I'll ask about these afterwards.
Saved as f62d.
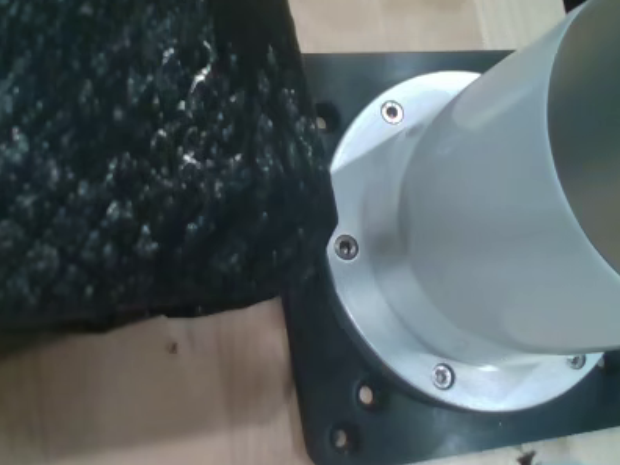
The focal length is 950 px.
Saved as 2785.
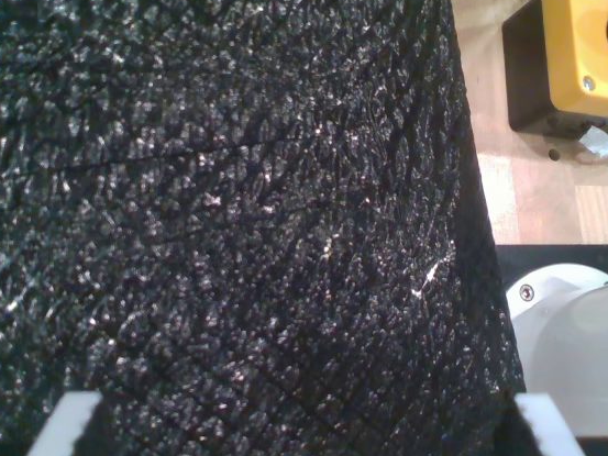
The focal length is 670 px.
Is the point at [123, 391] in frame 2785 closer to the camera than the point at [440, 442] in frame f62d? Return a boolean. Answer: True
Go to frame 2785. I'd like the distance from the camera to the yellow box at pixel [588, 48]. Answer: 0.330 m.
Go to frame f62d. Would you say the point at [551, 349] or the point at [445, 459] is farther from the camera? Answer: The point at [445, 459].
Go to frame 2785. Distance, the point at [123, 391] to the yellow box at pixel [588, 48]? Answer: 0.272 m.
